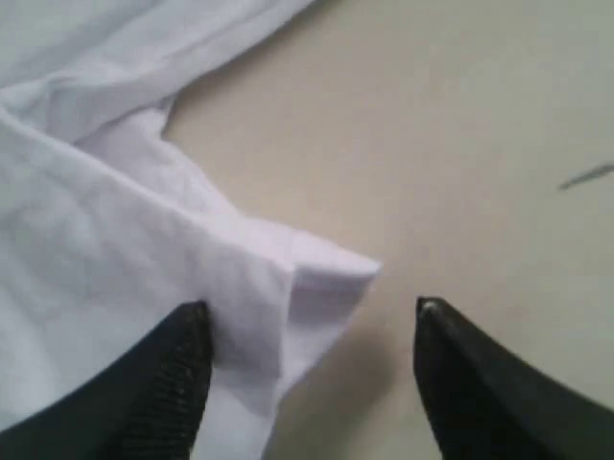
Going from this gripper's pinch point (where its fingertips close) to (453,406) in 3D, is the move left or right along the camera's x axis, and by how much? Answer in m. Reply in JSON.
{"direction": "right", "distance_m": 0.027}

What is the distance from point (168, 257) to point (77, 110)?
0.177 feet

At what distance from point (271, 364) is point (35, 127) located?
0.331 feet

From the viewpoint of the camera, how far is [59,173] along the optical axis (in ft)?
0.477

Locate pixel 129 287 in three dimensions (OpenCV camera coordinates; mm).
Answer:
(-53, 24, 145)

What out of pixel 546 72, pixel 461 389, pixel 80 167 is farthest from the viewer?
pixel 80 167

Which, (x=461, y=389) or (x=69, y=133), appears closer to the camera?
(x=461, y=389)

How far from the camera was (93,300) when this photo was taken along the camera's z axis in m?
0.150

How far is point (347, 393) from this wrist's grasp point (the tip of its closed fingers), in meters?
0.031

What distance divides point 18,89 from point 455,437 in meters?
0.151

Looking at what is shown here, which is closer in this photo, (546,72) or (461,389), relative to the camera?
(461,389)

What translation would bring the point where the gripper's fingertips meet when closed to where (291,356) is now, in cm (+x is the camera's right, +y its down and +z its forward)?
(-0.6, 1.0, 1.4)

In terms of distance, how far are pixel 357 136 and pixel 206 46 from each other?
0.167 ft

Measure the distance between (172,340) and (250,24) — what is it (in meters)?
0.088

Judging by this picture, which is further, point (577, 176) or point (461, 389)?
point (577, 176)

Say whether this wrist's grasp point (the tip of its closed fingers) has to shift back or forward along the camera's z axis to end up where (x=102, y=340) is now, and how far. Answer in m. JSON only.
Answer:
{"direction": "forward", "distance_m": 0.031}

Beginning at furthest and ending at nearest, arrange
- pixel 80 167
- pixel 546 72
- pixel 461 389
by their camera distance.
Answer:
pixel 80 167 > pixel 546 72 > pixel 461 389

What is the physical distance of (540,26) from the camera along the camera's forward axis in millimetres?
118

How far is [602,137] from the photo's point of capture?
117mm

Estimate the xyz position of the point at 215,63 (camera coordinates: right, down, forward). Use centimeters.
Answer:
(-2.6, -4.2, 13.6)

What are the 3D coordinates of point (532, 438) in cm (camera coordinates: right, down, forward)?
(3.0, 3.0, 6.2)

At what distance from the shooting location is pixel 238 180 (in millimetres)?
139

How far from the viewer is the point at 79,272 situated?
0.489 ft

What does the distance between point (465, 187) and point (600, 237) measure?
0.034 metres

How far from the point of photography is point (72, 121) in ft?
0.478

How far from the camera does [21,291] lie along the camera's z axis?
0.156 m

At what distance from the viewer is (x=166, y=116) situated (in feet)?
0.466
